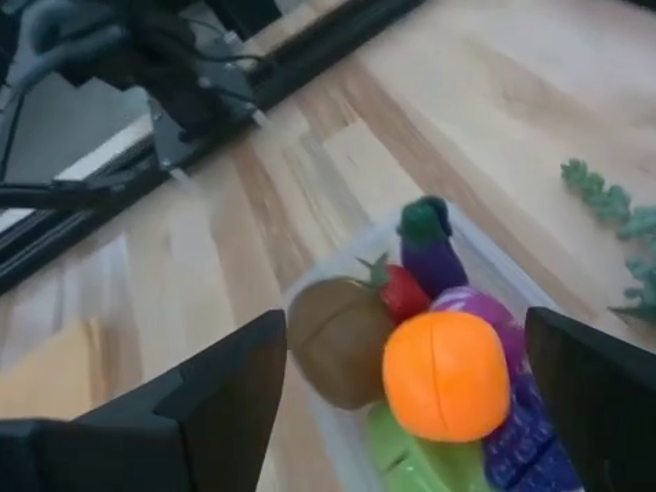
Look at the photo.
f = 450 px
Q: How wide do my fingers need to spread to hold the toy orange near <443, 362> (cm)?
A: around 4.8 centimeters
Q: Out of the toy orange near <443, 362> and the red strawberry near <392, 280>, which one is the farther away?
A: the red strawberry
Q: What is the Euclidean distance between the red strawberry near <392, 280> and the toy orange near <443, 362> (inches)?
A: around 2.9 inches
